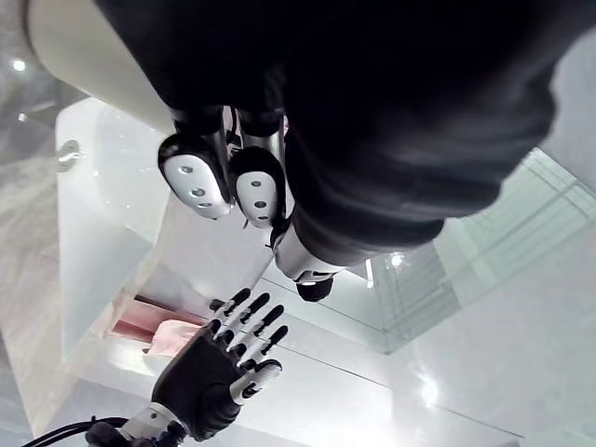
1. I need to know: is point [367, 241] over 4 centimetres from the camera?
yes
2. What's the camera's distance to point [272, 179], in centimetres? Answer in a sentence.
Measured from the camera, point [272, 179] is 9.9 centimetres away.
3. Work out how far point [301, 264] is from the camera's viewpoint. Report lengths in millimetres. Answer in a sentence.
Point [301, 264] has a depth from the camera of 113 millimetres.
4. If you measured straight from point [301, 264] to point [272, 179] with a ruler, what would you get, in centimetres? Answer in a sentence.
Taking depth into account, point [301, 264] and point [272, 179] are 3.6 centimetres apart.
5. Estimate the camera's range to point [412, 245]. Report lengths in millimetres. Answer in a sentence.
Measured from the camera, point [412, 245] is 70 millimetres away.
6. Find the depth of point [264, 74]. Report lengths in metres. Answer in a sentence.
In this image, the depth of point [264, 74] is roughly 0.064 metres.
